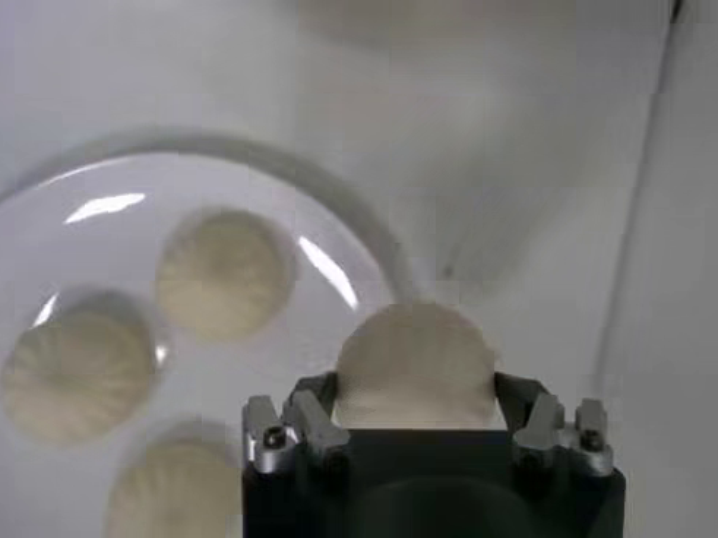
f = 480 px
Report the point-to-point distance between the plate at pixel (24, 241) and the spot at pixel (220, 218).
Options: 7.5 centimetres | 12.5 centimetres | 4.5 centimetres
12.5 centimetres
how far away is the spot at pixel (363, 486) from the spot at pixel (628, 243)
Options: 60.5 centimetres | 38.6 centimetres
38.6 centimetres
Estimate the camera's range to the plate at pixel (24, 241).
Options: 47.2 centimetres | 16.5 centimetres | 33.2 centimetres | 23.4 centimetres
33.2 centimetres
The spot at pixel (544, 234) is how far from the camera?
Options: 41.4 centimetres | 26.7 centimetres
41.4 centimetres
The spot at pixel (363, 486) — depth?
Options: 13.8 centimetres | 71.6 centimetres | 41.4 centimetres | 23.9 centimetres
13.8 centimetres
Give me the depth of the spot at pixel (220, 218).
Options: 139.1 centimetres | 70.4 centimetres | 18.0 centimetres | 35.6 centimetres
35.6 centimetres
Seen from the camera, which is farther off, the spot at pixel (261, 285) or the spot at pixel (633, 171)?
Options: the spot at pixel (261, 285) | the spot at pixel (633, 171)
the spot at pixel (633, 171)
